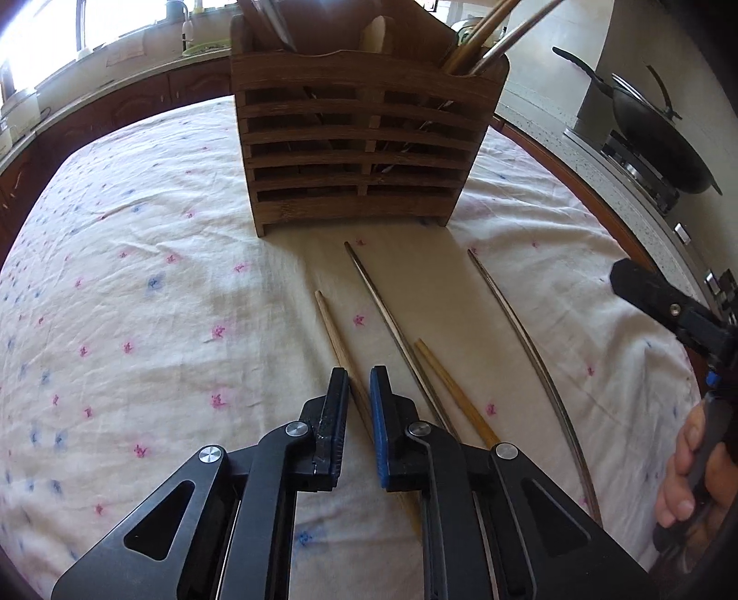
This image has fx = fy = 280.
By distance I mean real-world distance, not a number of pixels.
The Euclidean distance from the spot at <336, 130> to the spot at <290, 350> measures 0.114m.
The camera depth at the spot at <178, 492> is 0.048m.
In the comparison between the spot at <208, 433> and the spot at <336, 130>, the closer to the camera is the spot at <208, 433>.
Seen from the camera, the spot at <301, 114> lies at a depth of 0.117m.
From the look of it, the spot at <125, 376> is 0.110m from the camera.
